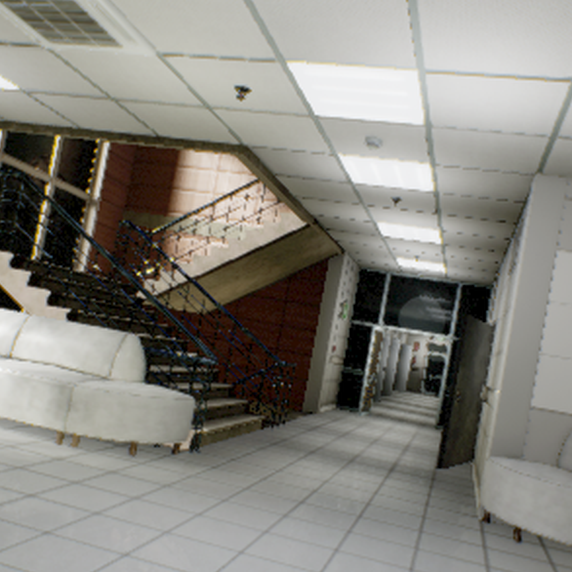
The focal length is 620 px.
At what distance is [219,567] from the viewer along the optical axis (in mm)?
3423

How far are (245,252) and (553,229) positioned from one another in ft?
17.7

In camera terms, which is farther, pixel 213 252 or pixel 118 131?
pixel 213 252

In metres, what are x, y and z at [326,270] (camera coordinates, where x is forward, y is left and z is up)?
(12.59, -0.85, 0.27)

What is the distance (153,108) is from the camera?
6.19 m

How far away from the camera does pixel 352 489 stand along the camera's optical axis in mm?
5982

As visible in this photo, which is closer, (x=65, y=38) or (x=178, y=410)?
(x=65, y=38)

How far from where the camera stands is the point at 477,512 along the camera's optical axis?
5.82m

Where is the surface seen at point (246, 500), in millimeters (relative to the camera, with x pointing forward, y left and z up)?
(4911, 303, -1729)

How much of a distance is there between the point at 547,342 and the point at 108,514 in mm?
4095

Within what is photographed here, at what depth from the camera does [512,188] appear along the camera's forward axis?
21.3ft

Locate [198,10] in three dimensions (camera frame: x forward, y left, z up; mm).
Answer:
(4138, 552, 1746)

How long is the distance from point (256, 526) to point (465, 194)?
445 cm

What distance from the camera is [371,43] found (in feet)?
13.5

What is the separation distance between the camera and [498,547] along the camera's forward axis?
476 centimetres

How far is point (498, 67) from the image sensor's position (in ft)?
13.4

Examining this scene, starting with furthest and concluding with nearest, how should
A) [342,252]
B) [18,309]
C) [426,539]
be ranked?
[342,252]
[18,309]
[426,539]

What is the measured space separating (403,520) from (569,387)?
6.54 ft

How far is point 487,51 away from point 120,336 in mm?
4409

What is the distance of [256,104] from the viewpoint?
18.2 feet

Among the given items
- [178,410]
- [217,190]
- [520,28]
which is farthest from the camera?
[217,190]

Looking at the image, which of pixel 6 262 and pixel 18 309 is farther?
pixel 18 309

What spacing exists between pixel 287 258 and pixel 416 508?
6.45 metres
